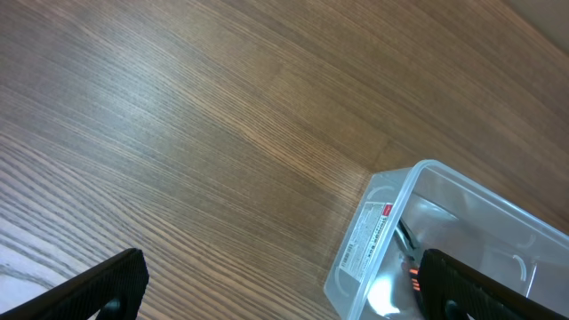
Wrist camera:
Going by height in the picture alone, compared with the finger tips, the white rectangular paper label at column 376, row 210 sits higher.
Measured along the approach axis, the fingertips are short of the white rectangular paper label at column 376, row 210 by 7.0in.
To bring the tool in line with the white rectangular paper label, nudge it right.
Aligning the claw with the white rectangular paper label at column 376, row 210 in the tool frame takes 3.8in to the right and 4.2in down.
